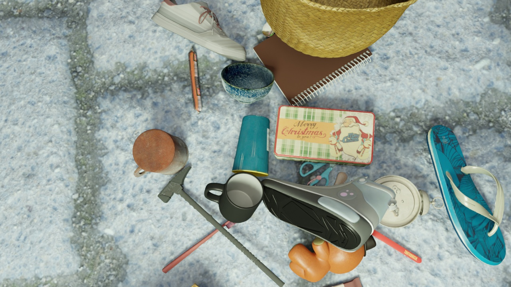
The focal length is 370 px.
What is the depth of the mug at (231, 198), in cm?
74.3
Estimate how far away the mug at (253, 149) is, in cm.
77.8
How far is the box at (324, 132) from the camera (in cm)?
77.5
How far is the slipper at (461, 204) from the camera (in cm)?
72.0
